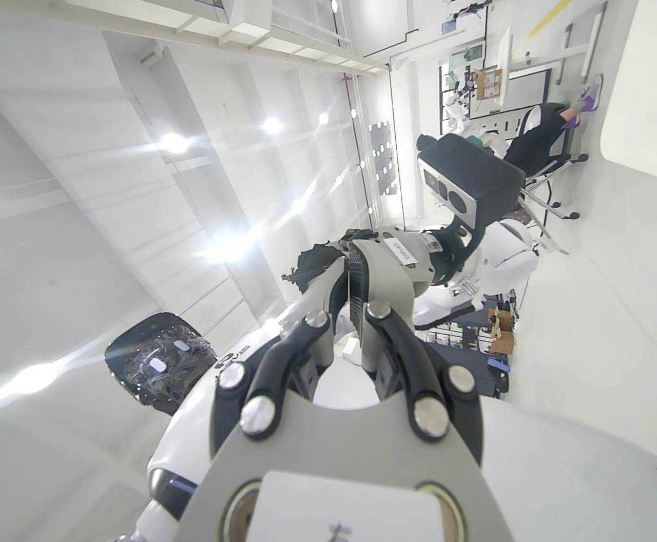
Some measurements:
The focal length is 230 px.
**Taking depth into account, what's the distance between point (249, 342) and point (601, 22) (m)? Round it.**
About 3.1 m

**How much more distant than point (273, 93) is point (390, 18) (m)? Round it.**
About 0.7 m

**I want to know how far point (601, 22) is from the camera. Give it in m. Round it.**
About 1.7 m

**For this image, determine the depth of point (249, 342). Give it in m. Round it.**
About 0.4 m

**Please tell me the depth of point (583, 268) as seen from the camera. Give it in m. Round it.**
About 1.9 m

